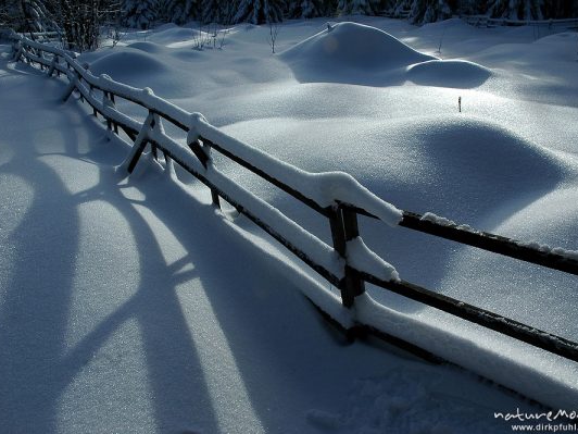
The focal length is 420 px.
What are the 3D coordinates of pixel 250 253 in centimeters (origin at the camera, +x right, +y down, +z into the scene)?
(-32, 30, 347)

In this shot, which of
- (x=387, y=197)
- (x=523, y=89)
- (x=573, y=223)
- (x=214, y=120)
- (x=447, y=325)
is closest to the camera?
(x=447, y=325)

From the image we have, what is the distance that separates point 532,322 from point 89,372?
275 cm

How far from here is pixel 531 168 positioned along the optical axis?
4967mm

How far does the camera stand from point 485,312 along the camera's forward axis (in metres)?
2.04

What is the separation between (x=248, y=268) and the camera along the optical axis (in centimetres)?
334

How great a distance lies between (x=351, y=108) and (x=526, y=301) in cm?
538

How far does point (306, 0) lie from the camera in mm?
37498

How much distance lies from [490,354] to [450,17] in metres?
30.7

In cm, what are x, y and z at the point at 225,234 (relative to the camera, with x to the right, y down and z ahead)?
(-57, 16, 379)

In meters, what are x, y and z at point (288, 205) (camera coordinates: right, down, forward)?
(-0.01, -0.13, 4.47)

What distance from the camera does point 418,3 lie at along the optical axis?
27996 millimetres

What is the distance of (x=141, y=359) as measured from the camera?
242 centimetres

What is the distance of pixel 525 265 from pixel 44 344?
3.48 metres

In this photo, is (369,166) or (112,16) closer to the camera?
(369,166)

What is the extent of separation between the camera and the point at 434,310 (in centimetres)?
319

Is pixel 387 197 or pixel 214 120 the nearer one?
pixel 387 197

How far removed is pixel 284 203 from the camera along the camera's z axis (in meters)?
4.48

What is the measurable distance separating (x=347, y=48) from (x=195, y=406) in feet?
41.7

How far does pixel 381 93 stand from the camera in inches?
347

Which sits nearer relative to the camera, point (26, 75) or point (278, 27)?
point (26, 75)

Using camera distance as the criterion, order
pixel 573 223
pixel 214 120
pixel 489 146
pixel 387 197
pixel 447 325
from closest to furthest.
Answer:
pixel 447 325, pixel 573 223, pixel 387 197, pixel 489 146, pixel 214 120

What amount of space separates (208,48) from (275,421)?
18.5 m
